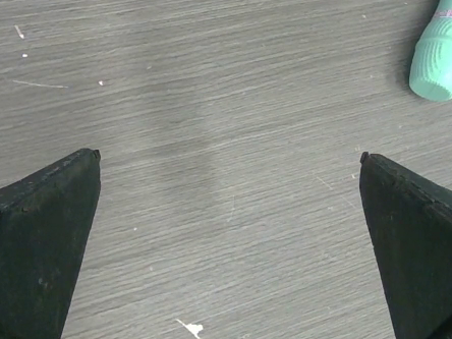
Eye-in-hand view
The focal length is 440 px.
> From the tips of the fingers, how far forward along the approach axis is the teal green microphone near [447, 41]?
7.0 inches.
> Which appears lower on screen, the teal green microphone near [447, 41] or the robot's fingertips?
The robot's fingertips.
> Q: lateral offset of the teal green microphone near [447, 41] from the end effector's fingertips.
Right by 6.7 inches.
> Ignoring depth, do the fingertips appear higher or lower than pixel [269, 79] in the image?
Lower.
